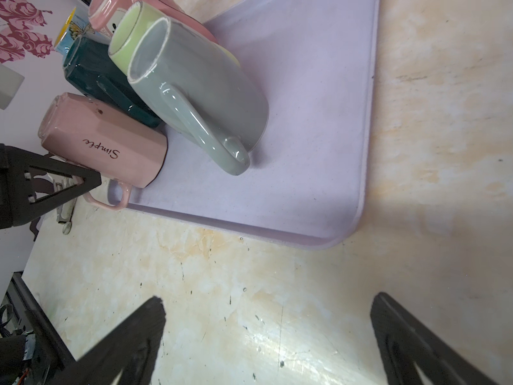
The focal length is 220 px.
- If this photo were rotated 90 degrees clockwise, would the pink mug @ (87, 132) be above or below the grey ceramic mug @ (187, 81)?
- Above.
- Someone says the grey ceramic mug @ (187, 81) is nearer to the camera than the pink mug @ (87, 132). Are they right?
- Yes.
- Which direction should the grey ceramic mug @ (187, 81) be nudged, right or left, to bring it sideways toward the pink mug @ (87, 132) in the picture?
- Left.
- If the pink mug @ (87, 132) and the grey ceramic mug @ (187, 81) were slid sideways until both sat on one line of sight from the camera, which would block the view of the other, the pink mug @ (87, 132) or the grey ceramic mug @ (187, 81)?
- The grey ceramic mug.
